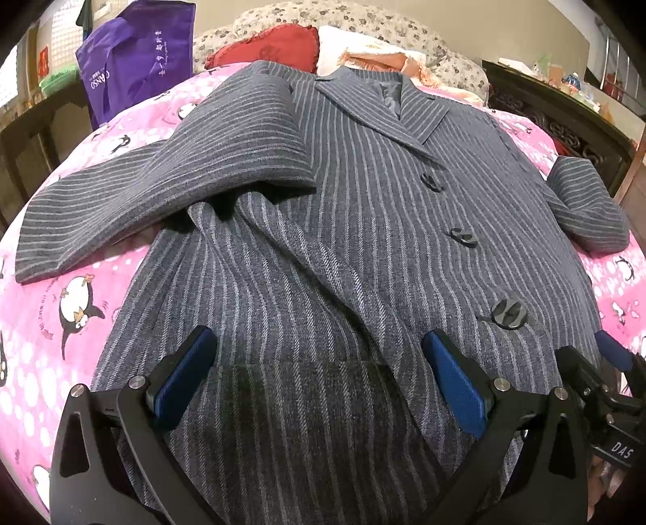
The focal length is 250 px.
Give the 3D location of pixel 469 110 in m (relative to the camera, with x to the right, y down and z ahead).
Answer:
(0.241, -0.248, 0.289)

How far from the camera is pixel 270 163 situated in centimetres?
13.8

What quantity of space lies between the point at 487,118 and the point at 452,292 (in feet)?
1.154

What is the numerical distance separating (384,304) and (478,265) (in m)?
0.082

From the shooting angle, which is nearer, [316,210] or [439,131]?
[316,210]

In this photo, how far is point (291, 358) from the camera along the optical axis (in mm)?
91

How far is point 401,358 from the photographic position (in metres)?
0.083

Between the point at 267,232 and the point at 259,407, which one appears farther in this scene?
the point at 267,232

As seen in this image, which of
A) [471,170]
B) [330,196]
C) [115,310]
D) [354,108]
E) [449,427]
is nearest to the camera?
[449,427]

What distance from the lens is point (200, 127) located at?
0.162m

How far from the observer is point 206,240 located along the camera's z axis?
4.77 inches

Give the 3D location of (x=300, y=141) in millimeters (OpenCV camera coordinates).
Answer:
(-14, -91, 168)

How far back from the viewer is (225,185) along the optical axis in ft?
0.421

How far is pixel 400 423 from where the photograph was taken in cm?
7.4

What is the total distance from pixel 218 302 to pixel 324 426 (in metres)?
0.073

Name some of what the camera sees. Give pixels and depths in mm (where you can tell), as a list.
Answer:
- purple bag (137, 56)
- pink penguin-print bedcover (53, 323)
- grey pinstriped coat (363, 225): 140 mm
- red cushion (266, 44)

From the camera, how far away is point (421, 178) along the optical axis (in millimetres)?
187

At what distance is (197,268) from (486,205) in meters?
0.227
